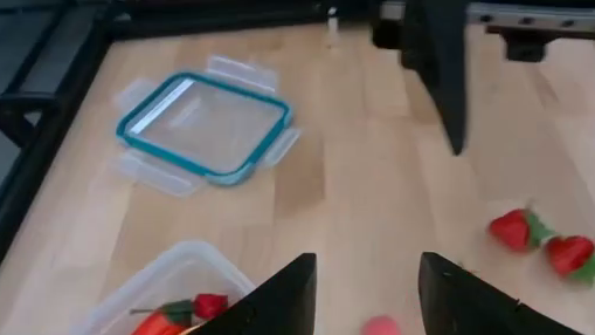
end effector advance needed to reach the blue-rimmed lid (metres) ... 0.313
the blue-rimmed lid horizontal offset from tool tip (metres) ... left: 0.150
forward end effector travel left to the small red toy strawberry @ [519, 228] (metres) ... 0.169
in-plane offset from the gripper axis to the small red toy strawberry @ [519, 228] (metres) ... right: 0.131, down: 0.062
